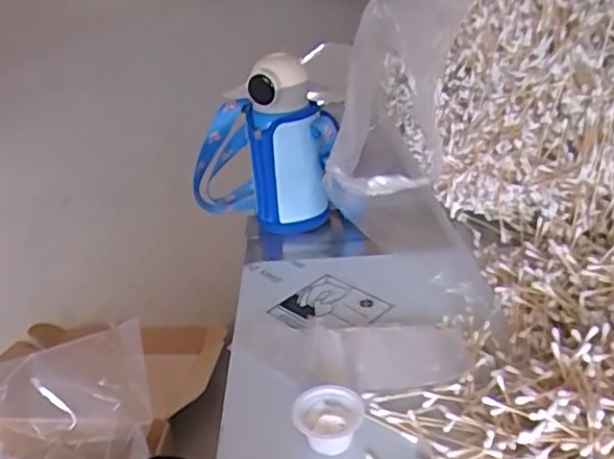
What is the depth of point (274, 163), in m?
0.766
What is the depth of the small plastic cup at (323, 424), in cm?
49.3
